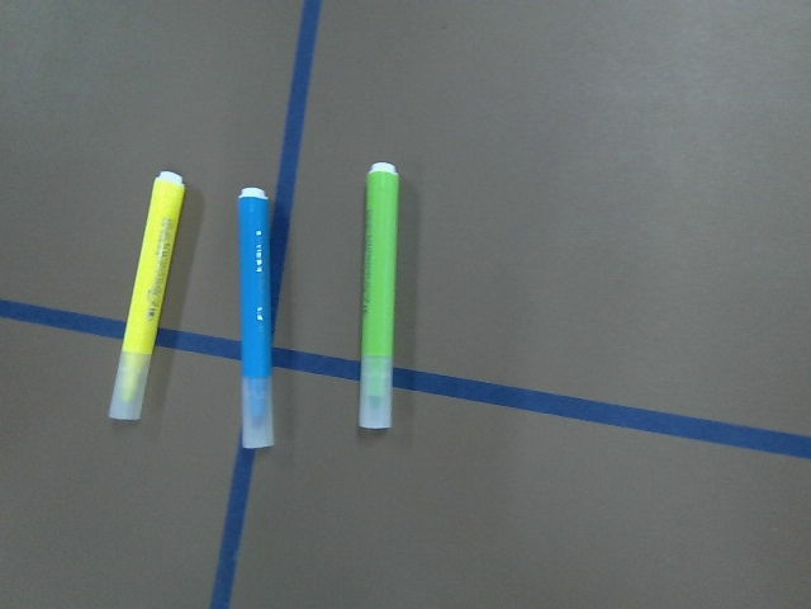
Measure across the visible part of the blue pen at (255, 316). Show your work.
Physical size ≈ 12.8 cm
Edges: (254, 188), (258, 447)
Size in pixels = √((258 - 254)² + (447 - 188)²) = 259 px
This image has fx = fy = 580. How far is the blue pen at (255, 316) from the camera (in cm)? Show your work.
Distance = focal length × physical size / size in pixels = 580 × 12.8 / 259 = 28.7 cm
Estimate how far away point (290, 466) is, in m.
0.285
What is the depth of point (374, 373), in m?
0.278
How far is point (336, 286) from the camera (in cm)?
28.8
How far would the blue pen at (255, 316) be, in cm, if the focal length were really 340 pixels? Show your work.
Distance = focal length × physical size / size in pixels = 340 × 12.8 / 259 = 16.8 cm
